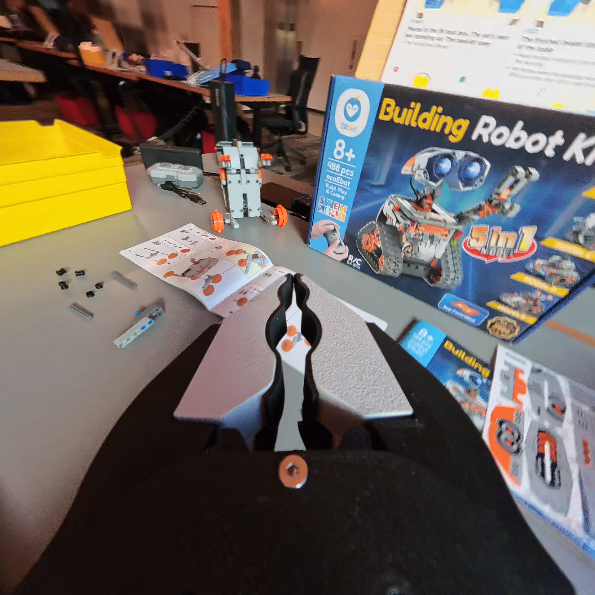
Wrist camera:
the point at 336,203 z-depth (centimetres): 35.8
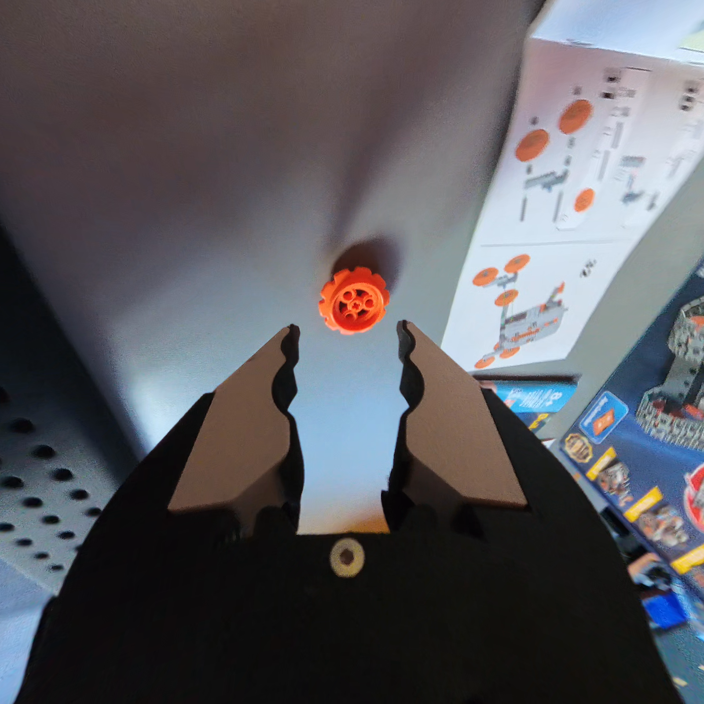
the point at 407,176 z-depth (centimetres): 14.3
